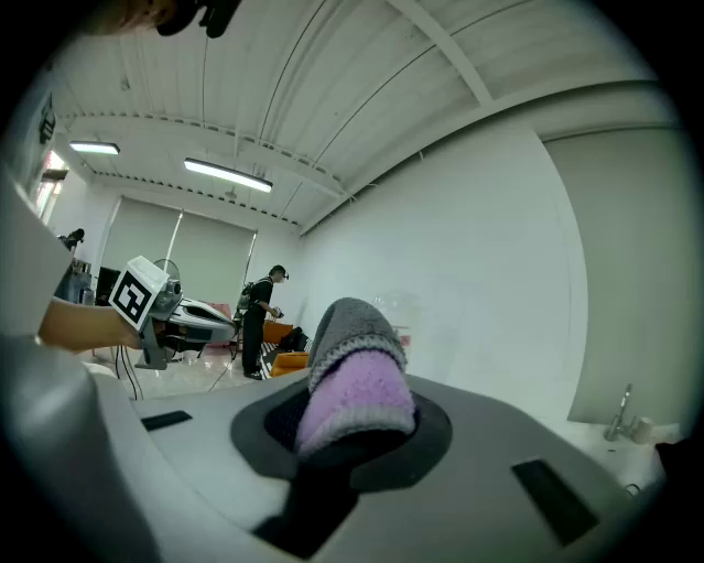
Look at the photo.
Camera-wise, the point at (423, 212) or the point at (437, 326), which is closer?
point at (437, 326)
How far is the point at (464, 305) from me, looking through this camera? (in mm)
864
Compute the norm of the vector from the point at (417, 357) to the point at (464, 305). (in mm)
467
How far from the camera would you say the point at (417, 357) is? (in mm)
1038
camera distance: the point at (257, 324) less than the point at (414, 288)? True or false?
False
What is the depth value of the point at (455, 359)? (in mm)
826
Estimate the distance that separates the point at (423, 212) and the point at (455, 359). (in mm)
1102
